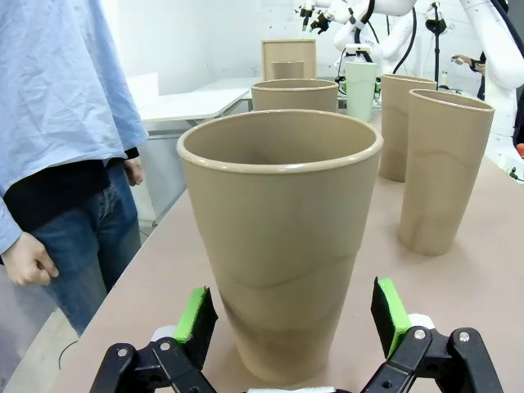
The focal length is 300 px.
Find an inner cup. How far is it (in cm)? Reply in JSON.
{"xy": [291, 139], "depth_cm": 16.7}
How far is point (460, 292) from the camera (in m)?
0.228
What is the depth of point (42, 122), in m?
0.363
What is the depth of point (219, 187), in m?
0.100
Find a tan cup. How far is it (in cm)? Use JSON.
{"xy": [281, 180], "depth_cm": 9.2}
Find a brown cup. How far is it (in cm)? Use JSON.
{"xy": [395, 86], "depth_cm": 36.9}
